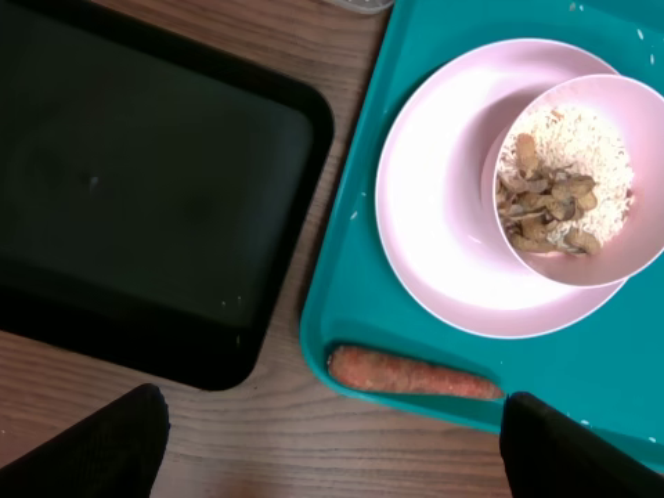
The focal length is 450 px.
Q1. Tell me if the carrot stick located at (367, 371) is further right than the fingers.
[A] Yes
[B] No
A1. A

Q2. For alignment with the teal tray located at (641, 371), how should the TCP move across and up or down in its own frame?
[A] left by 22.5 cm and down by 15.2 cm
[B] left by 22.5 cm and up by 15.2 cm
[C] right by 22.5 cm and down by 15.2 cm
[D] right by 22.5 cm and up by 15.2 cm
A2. C

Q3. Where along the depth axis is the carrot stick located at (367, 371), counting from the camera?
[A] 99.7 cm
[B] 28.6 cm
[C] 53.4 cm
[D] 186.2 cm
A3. B

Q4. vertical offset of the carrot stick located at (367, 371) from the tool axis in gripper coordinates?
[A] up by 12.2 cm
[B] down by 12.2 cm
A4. B

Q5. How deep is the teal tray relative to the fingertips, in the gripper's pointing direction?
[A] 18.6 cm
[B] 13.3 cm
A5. A

